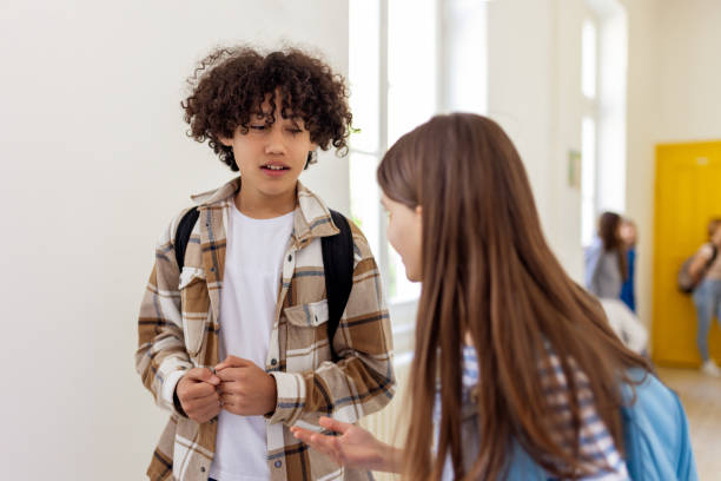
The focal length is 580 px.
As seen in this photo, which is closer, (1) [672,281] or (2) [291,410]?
(2) [291,410]

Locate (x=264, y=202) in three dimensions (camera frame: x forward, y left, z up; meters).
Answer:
(1.24, 0.21, 0.08)

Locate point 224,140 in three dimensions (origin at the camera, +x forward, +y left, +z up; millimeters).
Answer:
(1232, 291, 213)

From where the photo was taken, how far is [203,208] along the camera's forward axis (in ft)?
3.94

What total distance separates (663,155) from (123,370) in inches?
257

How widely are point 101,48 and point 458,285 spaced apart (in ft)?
3.73

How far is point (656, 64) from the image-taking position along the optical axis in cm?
644

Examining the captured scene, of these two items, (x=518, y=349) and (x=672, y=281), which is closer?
(x=518, y=349)

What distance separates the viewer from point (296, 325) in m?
1.14

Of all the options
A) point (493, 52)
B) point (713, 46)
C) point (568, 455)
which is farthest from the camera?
point (713, 46)

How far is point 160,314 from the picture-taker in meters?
1.21

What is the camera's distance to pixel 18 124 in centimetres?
128

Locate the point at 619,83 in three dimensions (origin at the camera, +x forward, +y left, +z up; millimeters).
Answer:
(5559, -2493, 1516)

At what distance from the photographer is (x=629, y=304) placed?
5.25 meters

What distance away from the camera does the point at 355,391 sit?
116cm

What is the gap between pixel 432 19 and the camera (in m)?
3.24

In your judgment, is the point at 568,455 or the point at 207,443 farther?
the point at 207,443

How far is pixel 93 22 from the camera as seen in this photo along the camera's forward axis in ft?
4.65

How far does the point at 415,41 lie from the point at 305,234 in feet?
7.71

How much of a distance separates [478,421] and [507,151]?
38cm

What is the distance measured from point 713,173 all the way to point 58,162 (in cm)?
656

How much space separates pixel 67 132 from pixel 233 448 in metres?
0.84

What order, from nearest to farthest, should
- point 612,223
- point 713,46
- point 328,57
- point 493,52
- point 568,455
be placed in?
point 568,455 → point 328,57 → point 493,52 → point 612,223 → point 713,46
